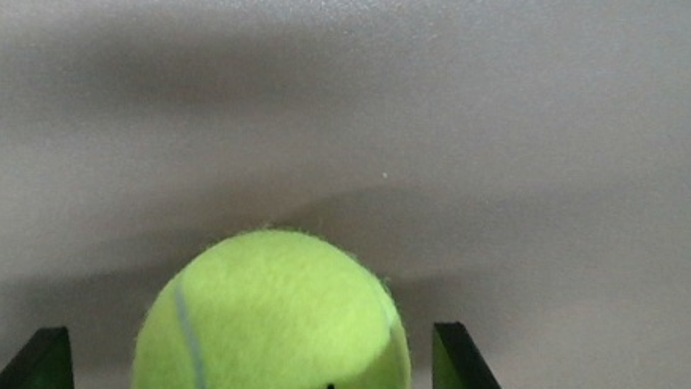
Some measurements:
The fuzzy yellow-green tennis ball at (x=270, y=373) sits 3.5 cm from the gripper's fingertips.
